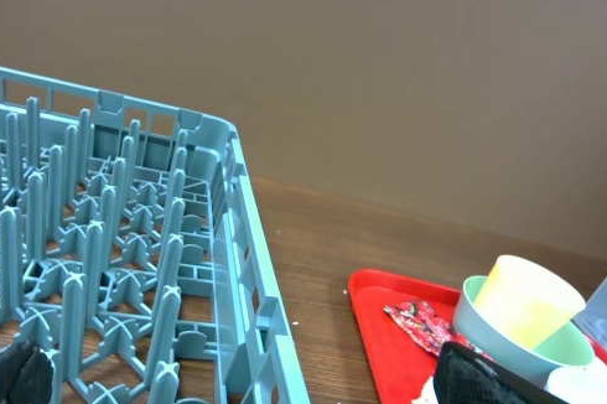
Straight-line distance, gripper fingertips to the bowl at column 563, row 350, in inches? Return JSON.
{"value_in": 16.4}

